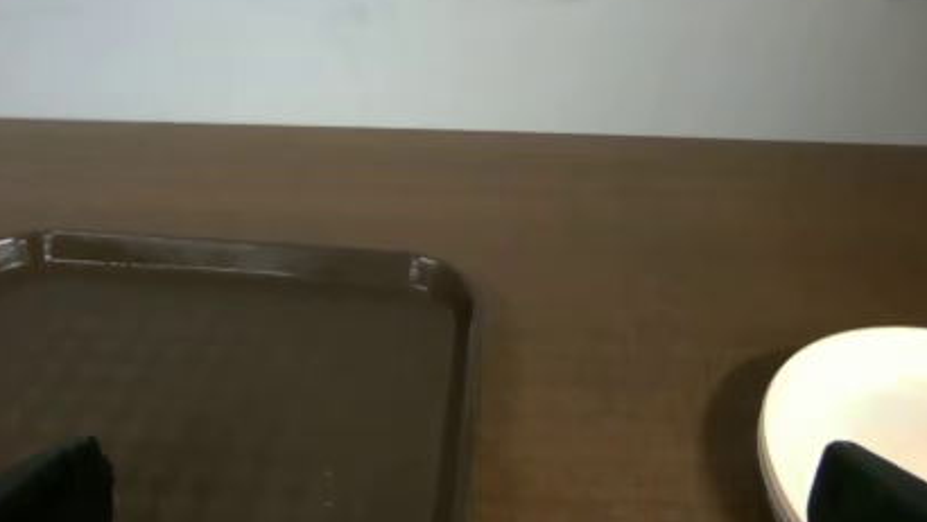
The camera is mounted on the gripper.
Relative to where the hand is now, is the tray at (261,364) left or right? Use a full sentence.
To center on the tray at (261,364), the arm must translate left.
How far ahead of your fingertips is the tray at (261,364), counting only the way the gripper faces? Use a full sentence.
The fingertips would draw even with the tray at (261,364) after a forward move of 8.9 inches.
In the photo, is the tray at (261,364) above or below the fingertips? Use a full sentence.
In the photo, the tray at (261,364) is above the fingertips.
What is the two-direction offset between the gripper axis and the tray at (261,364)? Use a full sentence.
To center the tray at (261,364) on the tool axis, the gripper moves 3.9 inches left and 5.9 inches down.
